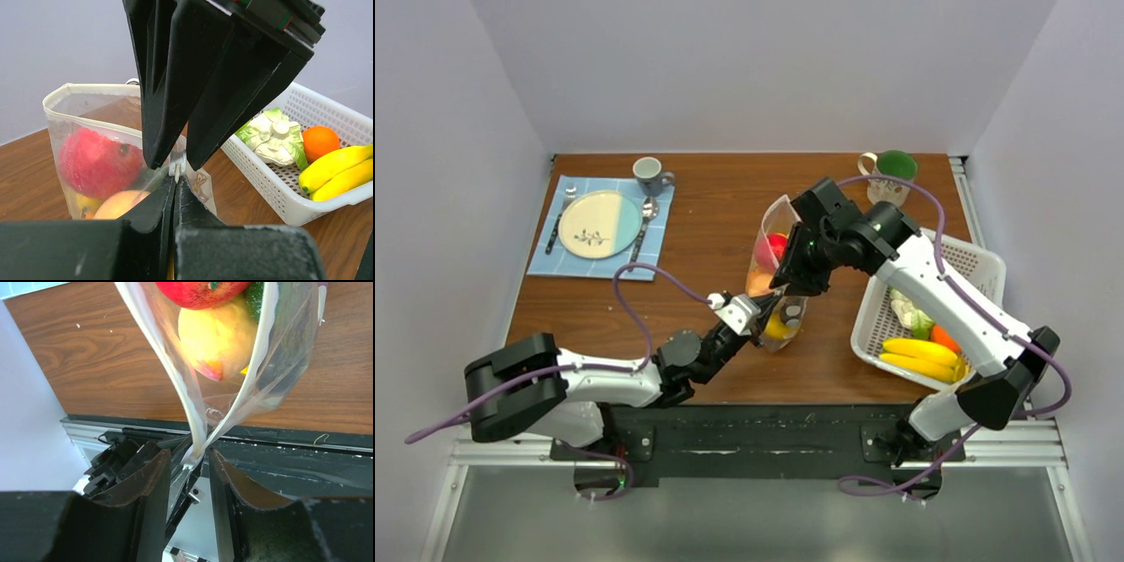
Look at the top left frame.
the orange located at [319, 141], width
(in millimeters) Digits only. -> 67
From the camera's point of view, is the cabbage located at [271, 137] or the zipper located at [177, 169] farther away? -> cabbage
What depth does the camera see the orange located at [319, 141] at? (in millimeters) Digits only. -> 425
